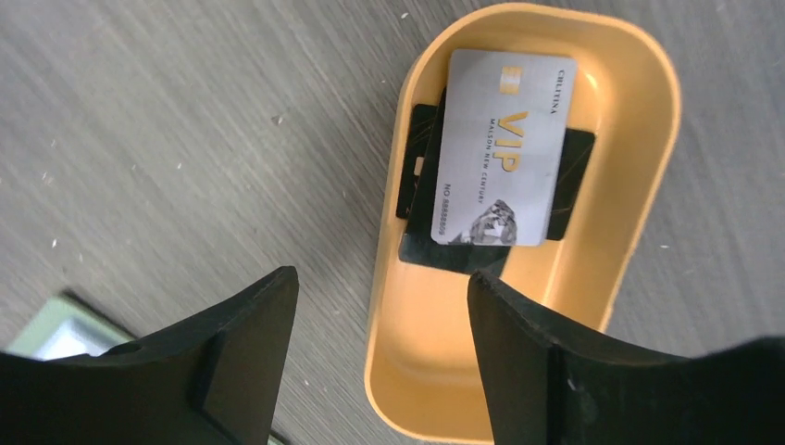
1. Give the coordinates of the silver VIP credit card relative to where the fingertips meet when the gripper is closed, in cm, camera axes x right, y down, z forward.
(5.6, -7.9, 2.5)
